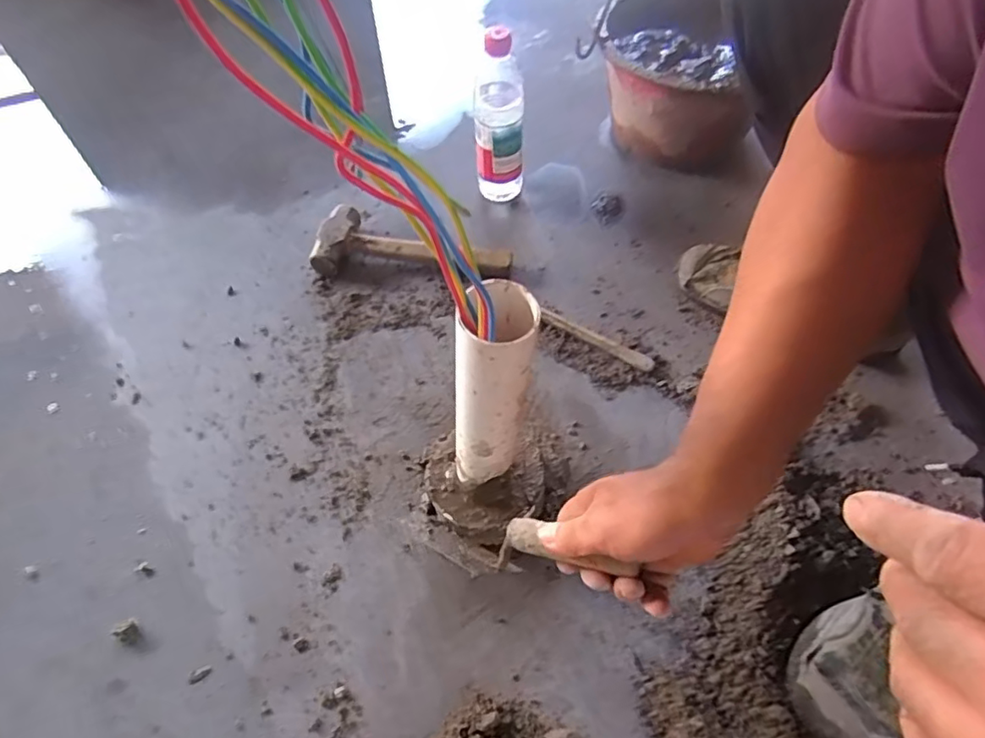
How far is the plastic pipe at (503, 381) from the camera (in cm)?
42.7
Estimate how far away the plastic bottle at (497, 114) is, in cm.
76.3
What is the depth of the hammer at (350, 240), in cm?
75.9
